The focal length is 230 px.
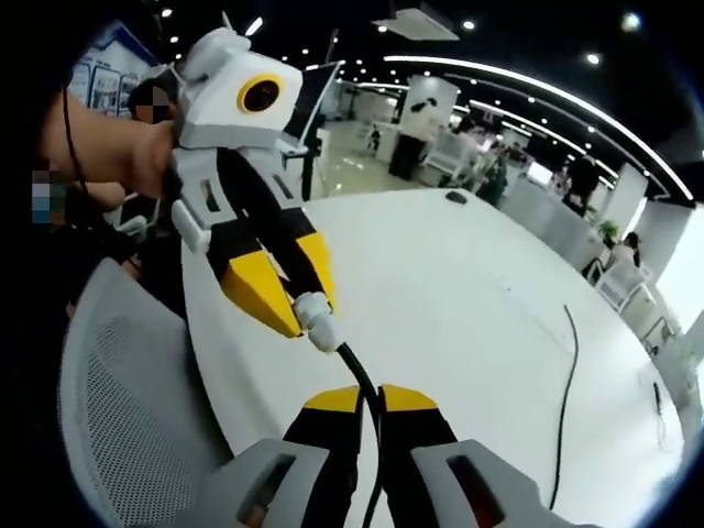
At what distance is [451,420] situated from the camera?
0.239m

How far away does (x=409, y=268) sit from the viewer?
0.465 m

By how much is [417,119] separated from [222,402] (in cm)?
367.1

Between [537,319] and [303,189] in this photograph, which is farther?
[303,189]

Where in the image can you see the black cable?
(354, 371)

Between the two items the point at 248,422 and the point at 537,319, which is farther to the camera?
the point at 537,319

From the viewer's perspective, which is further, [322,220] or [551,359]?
[322,220]

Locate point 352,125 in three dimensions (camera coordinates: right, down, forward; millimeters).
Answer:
(-203, -3272, 4435)

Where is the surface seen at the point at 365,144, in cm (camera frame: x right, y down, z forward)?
(7.8, -246.5, 398.8)

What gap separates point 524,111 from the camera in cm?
345.3

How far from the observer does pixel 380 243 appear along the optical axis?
1.680ft

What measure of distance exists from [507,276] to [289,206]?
573 mm

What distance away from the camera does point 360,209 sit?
62.6 centimetres

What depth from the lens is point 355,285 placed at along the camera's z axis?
1.310ft

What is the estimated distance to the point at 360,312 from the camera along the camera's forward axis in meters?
0.355

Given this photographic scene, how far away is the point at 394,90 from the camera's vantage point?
14.215ft

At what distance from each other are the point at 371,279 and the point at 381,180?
305.2cm

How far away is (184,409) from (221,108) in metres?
0.298
